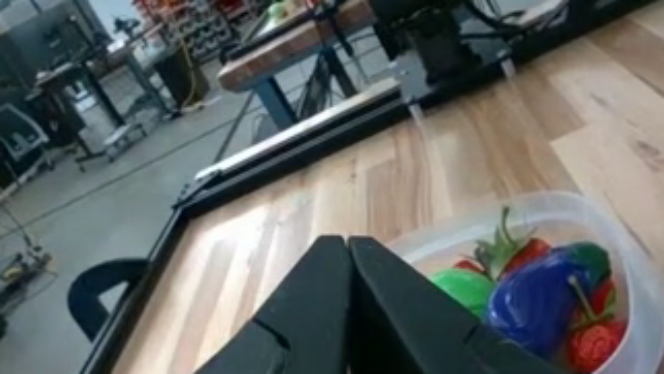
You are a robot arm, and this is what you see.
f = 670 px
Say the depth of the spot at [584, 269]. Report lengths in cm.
32.1 cm from the camera.
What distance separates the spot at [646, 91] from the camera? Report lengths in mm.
Approximately 542 mm.
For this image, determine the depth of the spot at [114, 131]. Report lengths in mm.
It's 5596 mm away.
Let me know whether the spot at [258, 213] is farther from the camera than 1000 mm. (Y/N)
N.
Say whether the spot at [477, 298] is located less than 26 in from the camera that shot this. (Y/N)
Y.
